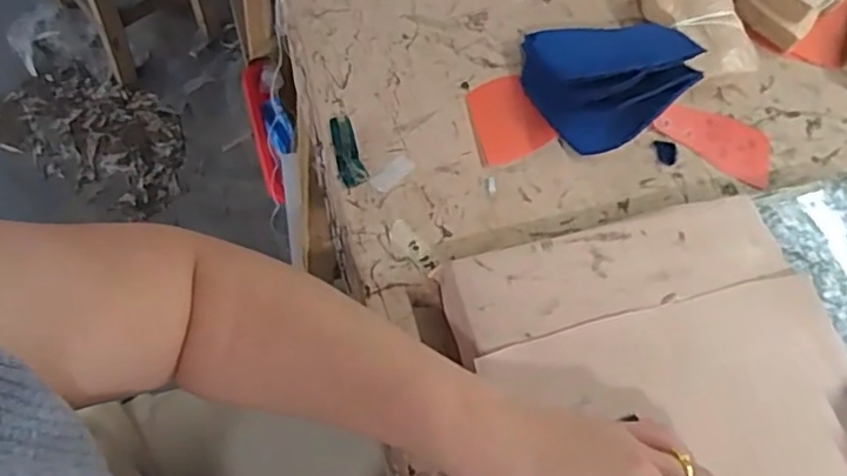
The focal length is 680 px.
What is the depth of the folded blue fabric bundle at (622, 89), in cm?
50.2
